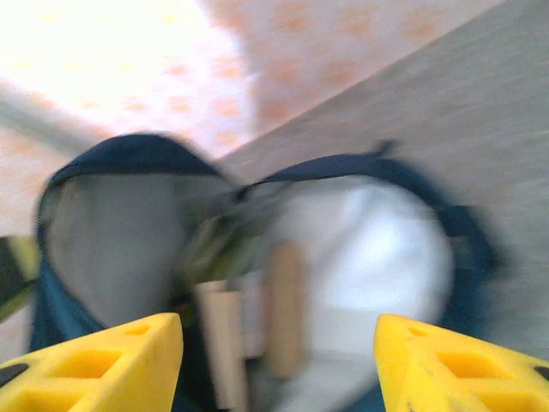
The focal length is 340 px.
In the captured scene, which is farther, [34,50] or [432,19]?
[34,50]

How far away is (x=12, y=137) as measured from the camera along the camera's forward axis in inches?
27.31

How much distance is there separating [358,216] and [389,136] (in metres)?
0.204

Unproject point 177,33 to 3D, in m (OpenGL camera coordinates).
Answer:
(-0.158, 0.268, -0.527)

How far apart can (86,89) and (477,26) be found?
0.671 meters

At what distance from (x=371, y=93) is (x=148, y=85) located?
0.404 m

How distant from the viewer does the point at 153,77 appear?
0.606 meters

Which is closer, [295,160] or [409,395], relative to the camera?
[409,395]

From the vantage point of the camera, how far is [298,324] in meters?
0.329

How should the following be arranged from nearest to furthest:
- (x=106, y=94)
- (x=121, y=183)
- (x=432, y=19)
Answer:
(x=121, y=183)
(x=432, y=19)
(x=106, y=94)

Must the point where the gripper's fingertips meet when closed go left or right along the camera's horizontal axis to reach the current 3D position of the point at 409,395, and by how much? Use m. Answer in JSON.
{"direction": "right", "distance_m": 0.028}

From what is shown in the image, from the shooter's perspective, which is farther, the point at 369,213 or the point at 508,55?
the point at 508,55

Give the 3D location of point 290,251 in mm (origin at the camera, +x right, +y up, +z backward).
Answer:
(13, -51, -358)

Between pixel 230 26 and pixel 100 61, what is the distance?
0.250m

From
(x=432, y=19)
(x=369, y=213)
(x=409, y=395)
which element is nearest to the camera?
(x=409, y=395)

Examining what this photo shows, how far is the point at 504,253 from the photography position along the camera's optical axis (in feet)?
1.076

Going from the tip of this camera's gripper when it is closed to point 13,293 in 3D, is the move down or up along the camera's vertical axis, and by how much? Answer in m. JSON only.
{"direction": "down", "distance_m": 0.026}

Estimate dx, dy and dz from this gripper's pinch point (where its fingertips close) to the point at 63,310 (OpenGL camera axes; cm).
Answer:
(-13.5, -3.2, -11.4)

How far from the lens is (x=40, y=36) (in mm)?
547

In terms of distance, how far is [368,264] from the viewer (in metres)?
0.312

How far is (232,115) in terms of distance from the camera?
677 mm

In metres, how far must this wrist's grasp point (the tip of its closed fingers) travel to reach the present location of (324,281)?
0.249

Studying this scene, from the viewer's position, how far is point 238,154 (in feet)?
2.420

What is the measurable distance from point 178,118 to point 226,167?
144 mm

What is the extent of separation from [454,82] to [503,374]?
1.538 feet

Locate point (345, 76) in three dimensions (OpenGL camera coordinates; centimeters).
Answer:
(11.5, 21.7, -57.4)

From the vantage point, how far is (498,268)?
32.6 cm
